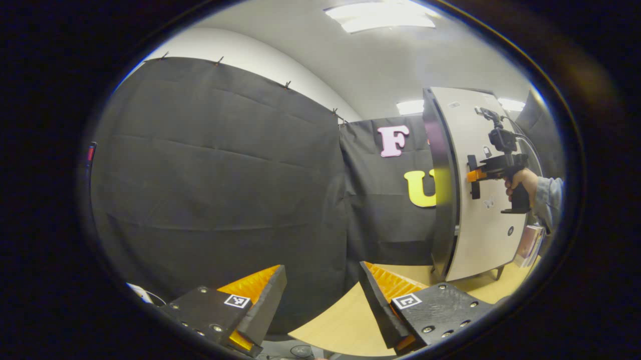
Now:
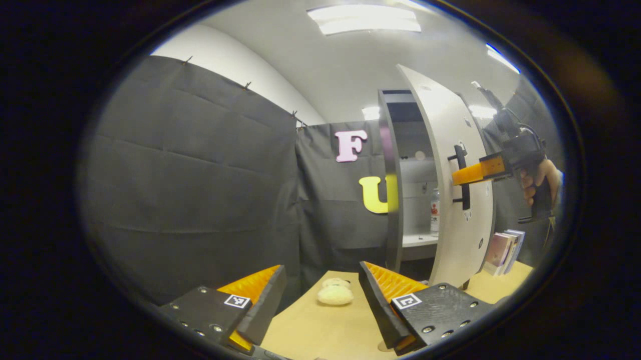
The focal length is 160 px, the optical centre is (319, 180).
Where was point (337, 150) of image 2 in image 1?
[381, 145]
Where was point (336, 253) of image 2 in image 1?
[381, 246]
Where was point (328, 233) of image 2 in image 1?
[375, 227]
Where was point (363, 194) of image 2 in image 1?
[409, 188]
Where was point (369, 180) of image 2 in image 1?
[414, 174]
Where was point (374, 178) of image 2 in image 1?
[418, 172]
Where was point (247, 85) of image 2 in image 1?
[287, 84]
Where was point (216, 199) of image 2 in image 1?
[270, 195]
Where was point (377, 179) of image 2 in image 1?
[422, 173]
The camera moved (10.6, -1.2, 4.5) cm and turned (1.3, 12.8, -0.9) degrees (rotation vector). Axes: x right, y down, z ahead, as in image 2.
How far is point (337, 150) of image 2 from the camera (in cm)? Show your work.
Match in image 1: (381, 145)
Lens distortion: too large to triangulate
Depth by eye ≈ 161.9 cm
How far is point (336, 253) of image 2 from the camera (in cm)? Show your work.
Match in image 1: (381, 246)
Lens distortion: too large to triangulate
Depth by eye ≈ 119.3 cm
